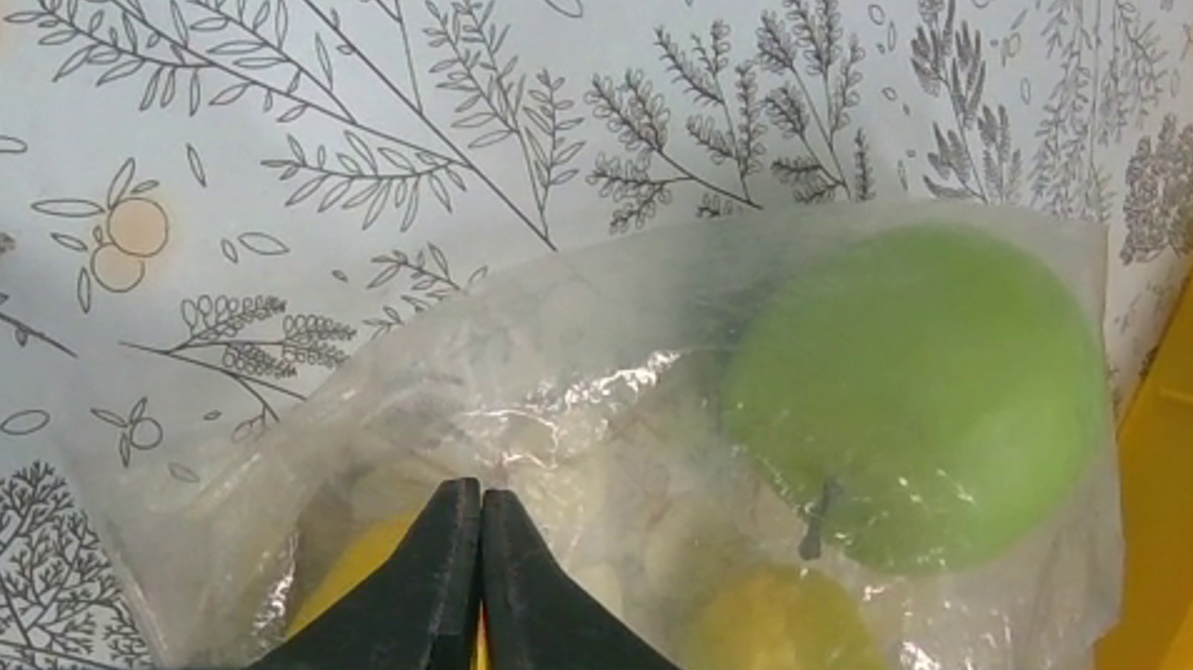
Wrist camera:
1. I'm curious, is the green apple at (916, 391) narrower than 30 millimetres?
No
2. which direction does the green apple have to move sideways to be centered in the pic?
Left
